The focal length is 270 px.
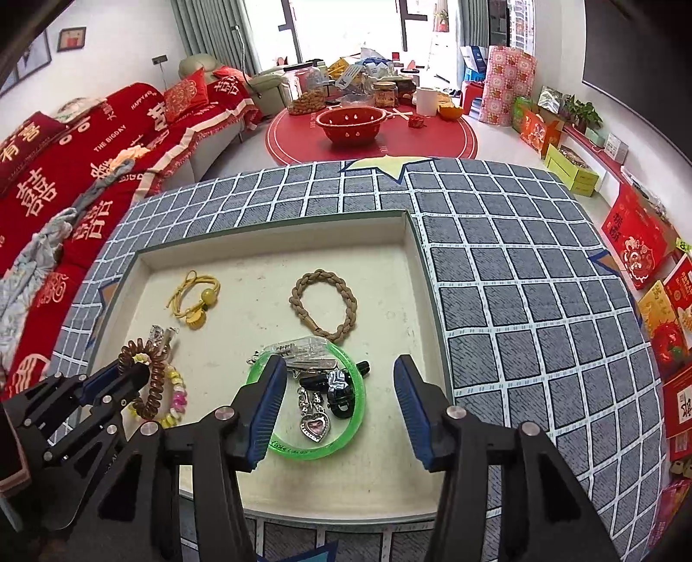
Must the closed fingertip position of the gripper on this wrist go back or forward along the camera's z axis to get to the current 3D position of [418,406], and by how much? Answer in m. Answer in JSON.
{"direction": "back", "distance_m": 0.046}

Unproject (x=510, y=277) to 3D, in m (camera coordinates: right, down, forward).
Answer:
(0.148, -0.015, 0.195)

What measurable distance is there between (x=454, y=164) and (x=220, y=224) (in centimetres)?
30.8

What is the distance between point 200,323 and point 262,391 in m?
0.143

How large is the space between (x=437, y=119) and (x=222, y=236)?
0.828 m

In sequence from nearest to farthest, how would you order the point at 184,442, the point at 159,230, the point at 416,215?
the point at 184,442 < the point at 416,215 < the point at 159,230

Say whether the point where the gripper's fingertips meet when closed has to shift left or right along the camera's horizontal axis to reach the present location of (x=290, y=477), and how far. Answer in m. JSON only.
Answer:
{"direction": "left", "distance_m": 0.030}

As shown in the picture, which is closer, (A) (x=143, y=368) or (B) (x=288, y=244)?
(A) (x=143, y=368)

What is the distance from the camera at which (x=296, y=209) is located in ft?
0.913

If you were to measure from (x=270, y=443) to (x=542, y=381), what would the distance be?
0.622ft

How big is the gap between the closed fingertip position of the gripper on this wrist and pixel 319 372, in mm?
31

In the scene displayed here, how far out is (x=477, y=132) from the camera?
1570mm

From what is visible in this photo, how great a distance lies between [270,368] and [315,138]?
0.750m

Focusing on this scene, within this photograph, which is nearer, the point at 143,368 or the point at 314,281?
the point at 143,368

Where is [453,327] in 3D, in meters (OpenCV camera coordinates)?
(0.083, 0.023, 0.179)

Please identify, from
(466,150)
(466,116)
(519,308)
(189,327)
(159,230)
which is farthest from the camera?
(466,116)

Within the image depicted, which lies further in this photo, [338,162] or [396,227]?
[338,162]

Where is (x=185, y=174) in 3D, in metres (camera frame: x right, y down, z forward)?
(-0.785, -0.619, 1.095)

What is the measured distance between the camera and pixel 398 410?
0.152 meters

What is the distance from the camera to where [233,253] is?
239 millimetres

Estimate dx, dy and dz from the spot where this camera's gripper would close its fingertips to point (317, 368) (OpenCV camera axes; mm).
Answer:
(-14, 8, 29)

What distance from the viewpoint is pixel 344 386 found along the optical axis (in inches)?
5.76

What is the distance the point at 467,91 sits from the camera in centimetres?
163.9

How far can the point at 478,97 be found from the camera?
161.9cm

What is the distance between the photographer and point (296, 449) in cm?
13.7

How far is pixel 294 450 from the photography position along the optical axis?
13.5cm

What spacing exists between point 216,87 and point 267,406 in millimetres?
2210
